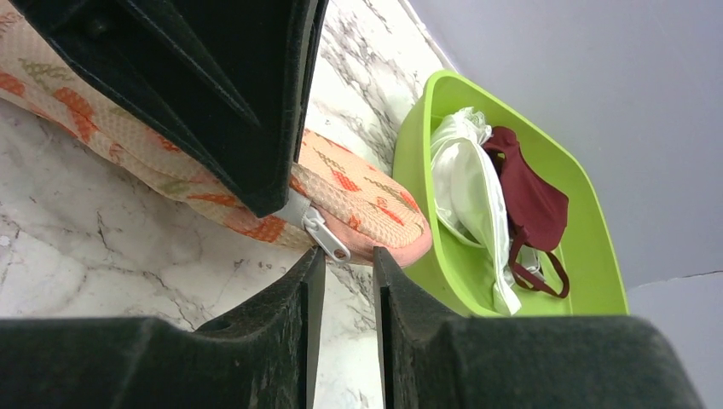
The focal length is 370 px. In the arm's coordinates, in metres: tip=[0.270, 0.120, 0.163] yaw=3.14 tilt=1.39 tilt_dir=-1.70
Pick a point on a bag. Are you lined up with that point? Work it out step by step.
Bag: pixel (349, 212)
Where the gripper would land if lowered vertically: (347, 252)
Offset right in the image ≈ -0.007 m
Offset up in the image ≈ 0.011 m
Image right, in the arm's axes = (cos(yaw), sin(yaw)) = (cos(3.14), sin(3.14)) = (-1.000, 0.002)
Image up, in the arm's axes = (-sin(yaw), cos(yaw)) = (-0.002, -1.000)
Move = offset right × image right + offset up × image up = -0.007 × (-1.000, 0.002) + 0.011 × (-0.002, -1.000) = (0.007, -0.011) m
Target = tip + move = (0.270, 0.120) + (0.007, -0.011) = (0.277, 0.109) m
Length of the move = √(0.007² + (-0.011)²) = 0.013 m
Lined up (within 0.02 m)? 0.013 < 0.02, so yes
